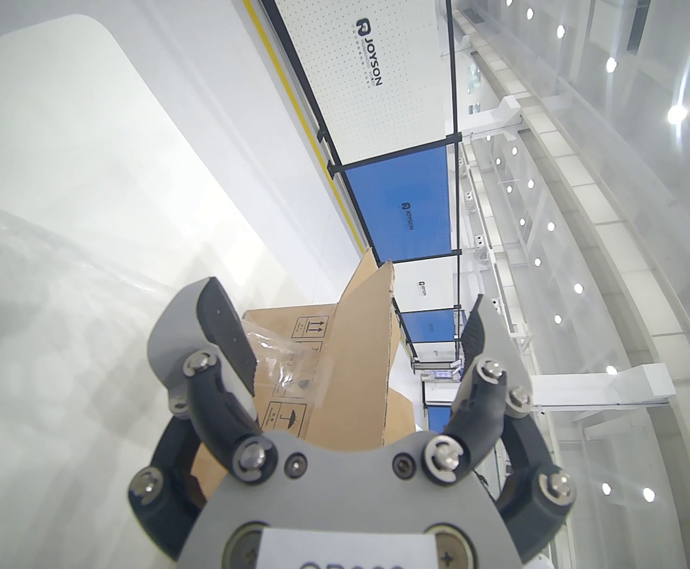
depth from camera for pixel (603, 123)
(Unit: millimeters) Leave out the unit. 6169
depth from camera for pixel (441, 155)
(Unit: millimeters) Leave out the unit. 2217
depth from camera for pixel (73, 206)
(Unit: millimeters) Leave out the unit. 215
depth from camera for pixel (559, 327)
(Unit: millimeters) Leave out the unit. 7565
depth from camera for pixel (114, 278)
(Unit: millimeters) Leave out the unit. 243
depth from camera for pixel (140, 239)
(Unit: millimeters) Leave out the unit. 270
